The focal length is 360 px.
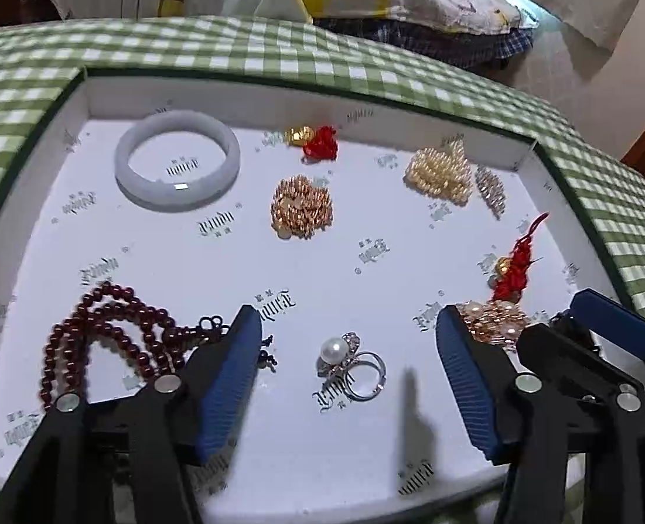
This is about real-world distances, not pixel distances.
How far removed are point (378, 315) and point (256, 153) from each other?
11.2cm

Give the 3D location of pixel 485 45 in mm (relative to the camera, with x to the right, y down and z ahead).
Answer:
(518, -688, 920)

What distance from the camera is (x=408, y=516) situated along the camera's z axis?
0.11 meters

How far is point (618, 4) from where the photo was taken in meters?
0.78

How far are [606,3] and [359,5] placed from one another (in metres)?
1.32

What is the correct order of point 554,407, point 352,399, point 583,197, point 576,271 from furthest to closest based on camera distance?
point 583,197
point 576,271
point 352,399
point 554,407

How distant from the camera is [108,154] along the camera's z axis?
16.8cm

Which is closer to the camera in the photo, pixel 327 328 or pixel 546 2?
pixel 327 328

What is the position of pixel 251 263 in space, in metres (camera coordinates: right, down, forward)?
(-0.031, 0.001, 0.158)

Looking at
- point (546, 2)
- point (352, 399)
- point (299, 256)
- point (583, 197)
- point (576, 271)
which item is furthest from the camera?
point (546, 2)

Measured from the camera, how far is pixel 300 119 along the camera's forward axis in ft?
0.69

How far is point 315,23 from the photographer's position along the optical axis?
1.317 ft

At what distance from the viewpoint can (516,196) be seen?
0.803 ft

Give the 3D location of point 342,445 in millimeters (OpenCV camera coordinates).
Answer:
(6, 69, 123)

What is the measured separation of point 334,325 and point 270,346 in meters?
0.03

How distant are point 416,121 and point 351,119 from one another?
45 mm

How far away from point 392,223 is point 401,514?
14.5 centimetres

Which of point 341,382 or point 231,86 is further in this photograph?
point 231,86

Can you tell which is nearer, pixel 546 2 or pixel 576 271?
pixel 576 271

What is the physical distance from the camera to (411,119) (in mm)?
219

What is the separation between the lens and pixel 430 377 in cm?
14.8

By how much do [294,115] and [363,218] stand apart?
7.8 centimetres

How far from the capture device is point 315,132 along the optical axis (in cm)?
21.1
